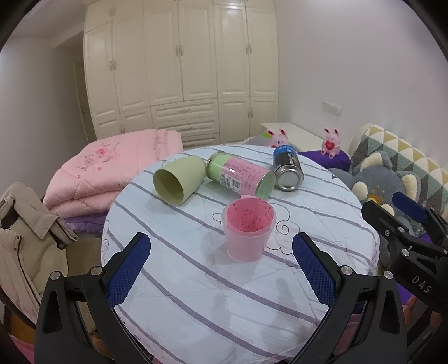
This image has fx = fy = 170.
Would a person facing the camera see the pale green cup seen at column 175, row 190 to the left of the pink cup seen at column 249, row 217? No
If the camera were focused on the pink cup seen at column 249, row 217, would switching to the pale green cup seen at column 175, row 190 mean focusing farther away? Yes
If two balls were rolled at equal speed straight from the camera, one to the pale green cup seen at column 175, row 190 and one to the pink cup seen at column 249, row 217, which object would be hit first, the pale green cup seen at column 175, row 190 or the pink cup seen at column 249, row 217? The pink cup
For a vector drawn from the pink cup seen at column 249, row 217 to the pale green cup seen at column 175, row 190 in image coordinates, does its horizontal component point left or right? Left
